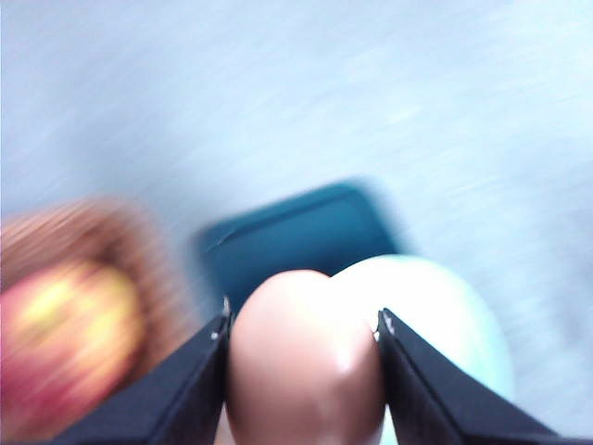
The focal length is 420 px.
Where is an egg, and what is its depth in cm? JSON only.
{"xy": [306, 375], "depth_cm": 10.0}
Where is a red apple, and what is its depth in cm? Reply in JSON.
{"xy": [72, 326], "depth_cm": 20.7}
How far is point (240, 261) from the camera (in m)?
0.33
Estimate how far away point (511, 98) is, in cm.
51.1
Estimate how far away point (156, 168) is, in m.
0.35
